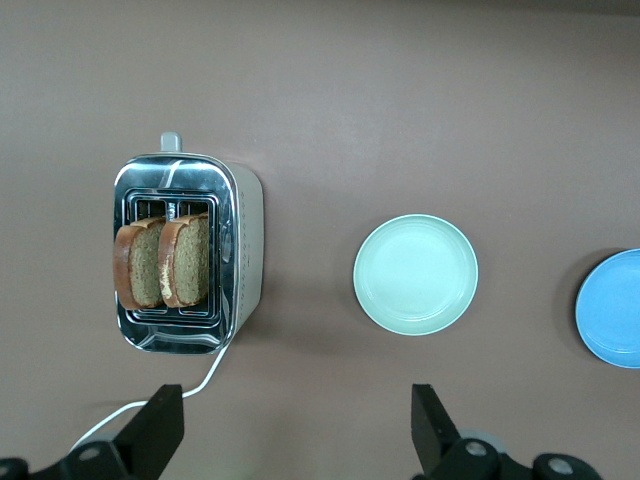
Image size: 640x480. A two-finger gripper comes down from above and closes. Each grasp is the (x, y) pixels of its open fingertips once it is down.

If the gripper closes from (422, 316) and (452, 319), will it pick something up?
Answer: No

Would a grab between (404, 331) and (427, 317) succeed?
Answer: No

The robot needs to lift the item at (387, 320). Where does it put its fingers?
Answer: [[415, 311], [416, 337]]

